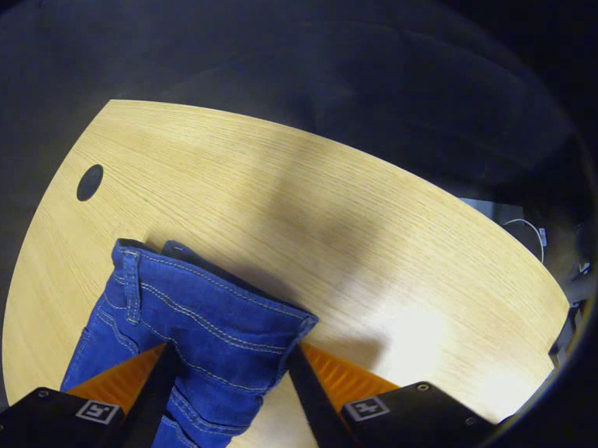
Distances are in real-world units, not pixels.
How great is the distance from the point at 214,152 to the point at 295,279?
134 millimetres

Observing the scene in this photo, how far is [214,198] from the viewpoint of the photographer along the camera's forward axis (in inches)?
6.92

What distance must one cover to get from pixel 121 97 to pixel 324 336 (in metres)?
0.484

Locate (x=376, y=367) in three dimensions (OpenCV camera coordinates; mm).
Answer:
(56, 94, 123)

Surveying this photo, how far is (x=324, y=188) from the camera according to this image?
0.544 ft

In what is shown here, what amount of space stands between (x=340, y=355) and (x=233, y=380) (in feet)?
0.213

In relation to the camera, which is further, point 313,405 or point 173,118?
point 173,118

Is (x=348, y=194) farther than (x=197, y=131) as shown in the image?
No

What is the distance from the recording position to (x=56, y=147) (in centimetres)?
23.0

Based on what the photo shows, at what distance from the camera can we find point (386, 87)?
17.93 inches

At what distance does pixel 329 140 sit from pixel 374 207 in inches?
2.64

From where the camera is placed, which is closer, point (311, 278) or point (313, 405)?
point (313, 405)

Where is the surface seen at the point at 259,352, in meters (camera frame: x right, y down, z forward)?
(-0.017, 0.077, 0.113)

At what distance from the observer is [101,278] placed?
169 mm

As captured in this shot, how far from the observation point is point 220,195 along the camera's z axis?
0.176m

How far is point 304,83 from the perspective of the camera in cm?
45.1

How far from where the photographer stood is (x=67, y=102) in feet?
0.668

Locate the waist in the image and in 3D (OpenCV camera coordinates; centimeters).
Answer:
(209, 299), at (-4.6, 4.6, 11.9)
